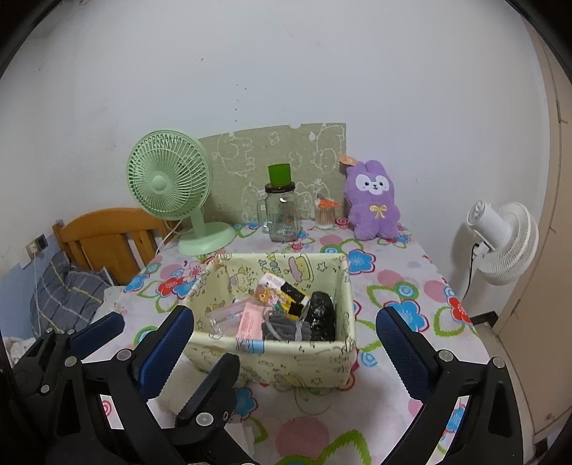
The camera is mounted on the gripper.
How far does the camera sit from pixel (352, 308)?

208 mm.

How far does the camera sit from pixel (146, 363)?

61 mm.

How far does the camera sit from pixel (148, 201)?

423 mm.

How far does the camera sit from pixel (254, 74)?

461 mm.

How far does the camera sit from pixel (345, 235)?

542 mm.

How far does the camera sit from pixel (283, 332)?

233 mm.

